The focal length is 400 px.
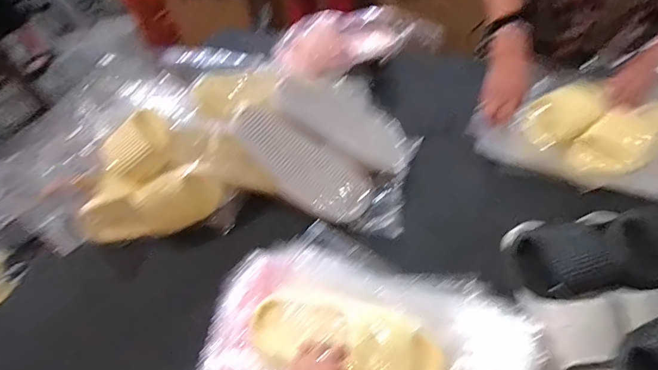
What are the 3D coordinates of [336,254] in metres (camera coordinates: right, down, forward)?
(0.011, 0.107, 0.617)

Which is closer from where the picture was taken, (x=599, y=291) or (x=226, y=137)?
(x=599, y=291)

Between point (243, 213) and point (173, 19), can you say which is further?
point (173, 19)

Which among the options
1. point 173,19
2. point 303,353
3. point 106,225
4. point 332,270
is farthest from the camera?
point 173,19

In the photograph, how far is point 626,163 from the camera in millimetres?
698

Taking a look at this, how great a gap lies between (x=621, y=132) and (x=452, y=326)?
0.525m

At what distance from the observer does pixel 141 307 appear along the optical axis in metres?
0.740

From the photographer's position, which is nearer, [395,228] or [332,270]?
[332,270]

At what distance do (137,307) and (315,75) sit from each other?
557mm

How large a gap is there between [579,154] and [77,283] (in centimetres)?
92.0

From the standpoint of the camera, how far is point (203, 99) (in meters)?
0.735

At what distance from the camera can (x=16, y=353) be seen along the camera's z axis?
70.5 centimetres

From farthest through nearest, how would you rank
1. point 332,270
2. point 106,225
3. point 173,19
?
point 173,19 → point 106,225 → point 332,270

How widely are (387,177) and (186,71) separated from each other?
403 mm

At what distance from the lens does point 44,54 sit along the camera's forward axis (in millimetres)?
2151

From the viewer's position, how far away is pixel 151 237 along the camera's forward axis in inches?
28.69

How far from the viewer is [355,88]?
880mm

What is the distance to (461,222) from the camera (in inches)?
27.96

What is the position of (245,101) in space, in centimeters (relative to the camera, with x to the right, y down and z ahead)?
(-14.4, -14.4, 69.8)

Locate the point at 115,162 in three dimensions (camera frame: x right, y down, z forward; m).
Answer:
(-0.358, -0.038, 0.679)

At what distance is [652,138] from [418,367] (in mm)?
628

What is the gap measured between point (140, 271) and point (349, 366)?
0.435m

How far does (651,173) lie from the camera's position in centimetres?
71.0
